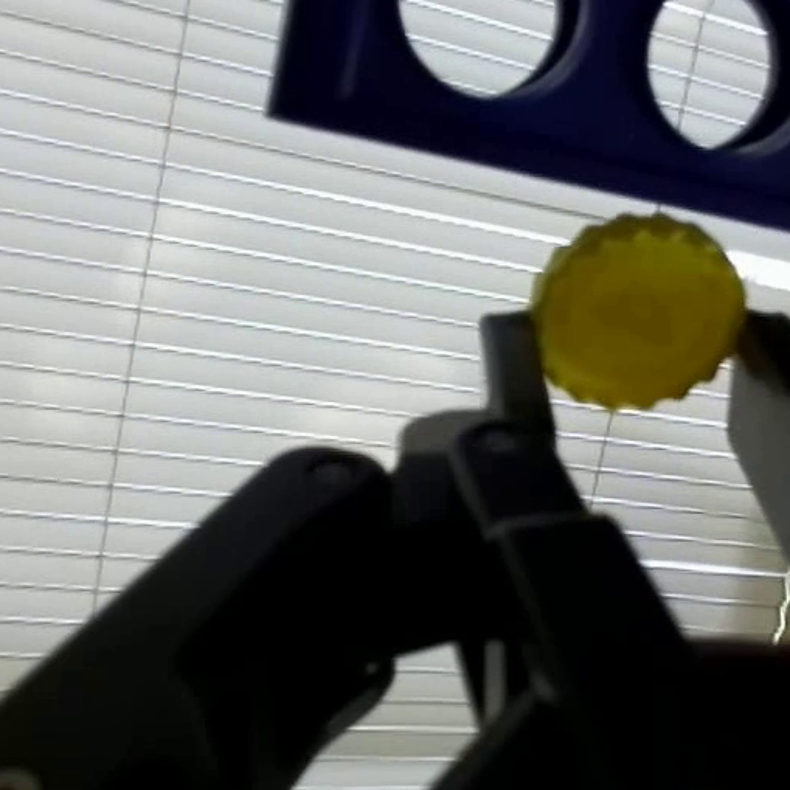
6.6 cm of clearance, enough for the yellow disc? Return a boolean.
True
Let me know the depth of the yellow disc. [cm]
16.0
